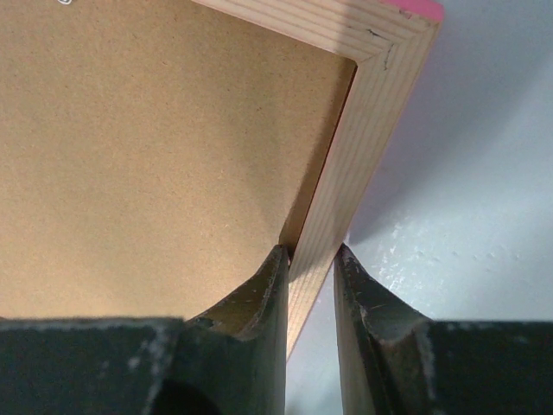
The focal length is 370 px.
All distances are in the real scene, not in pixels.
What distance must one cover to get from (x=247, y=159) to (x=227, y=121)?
0.62 inches

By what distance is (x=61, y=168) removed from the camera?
0.180 metres

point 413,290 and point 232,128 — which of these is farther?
point 413,290

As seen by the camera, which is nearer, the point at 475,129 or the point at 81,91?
the point at 475,129

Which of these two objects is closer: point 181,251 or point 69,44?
point 69,44

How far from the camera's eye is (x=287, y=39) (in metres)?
0.107

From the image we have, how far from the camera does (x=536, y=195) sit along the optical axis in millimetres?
109

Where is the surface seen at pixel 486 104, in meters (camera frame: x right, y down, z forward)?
(0.059, -0.029, 0.099)

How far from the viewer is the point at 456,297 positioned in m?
0.147

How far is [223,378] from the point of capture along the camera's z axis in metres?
0.032

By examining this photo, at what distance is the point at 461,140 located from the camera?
10.8 centimetres

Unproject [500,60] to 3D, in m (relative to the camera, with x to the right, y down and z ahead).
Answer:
(0.058, -0.039, 0.091)

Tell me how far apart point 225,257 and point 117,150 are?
0.066m

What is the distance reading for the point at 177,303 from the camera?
0.217 m

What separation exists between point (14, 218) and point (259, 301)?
0.196 metres

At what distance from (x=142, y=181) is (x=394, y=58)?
0.116 metres

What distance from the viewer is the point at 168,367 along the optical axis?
0.033m
